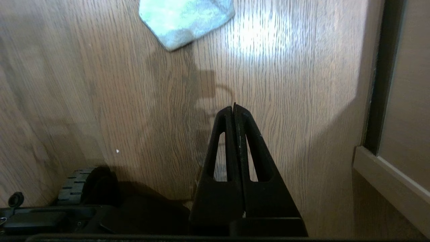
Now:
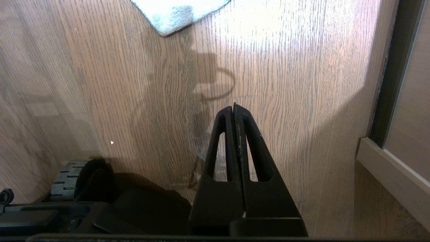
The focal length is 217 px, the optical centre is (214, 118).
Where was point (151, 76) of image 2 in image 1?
[156, 88]
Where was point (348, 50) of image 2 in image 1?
[338, 63]
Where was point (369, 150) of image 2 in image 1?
[364, 158]
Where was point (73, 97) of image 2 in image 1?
[83, 107]
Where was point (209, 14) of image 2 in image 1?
[211, 32]
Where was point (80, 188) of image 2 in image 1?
[86, 194]
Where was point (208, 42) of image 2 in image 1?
[209, 56]
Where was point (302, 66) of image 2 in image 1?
[297, 79]
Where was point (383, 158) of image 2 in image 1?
[377, 165]
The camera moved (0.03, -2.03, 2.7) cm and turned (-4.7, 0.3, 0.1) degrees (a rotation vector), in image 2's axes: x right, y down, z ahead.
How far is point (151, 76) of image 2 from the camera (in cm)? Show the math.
Match in image 1: (156, 88)
Lens distortion: small
Corrected for the turn = (156, 88) rotated by (4.7, -0.3, -0.1) degrees = (154, 70)
Disparity in y = 70 - 76 = -6 px, too small to triangulate
Depth by eye: about 45.0 cm
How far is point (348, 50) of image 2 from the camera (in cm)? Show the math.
Match in image 1: (338, 63)
Lens distortion: small
Corrected for the turn = (338, 63) rotated by (4.7, -0.3, -0.1) degrees = (339, 44)
Disparity in x = 339 - 348 = -9 px, too small to triangulate
Depth by eye: about 41.9 cm
